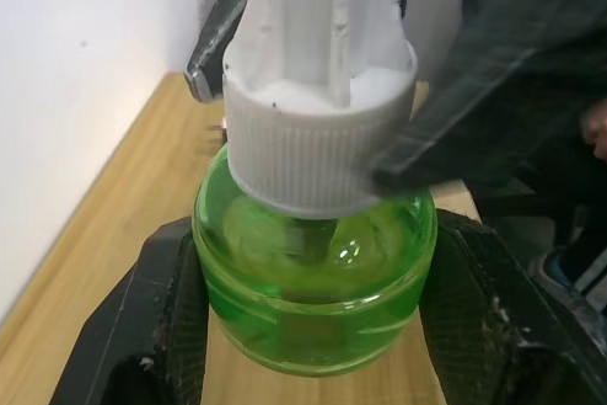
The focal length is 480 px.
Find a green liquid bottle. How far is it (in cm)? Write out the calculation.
Location: (313, 296)
Edges: (196, 247), (419, 297)
Apparent size = √((419 − 196)² + (297 − 247)²) = 229 px
Physical size ≈ 3.7 cm
Depth = focal length × physical size / apparent size = 480 × 3.7 / 229 = 7.8 cm
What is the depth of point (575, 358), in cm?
5.8
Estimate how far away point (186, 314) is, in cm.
7.1
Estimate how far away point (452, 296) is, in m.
0.075
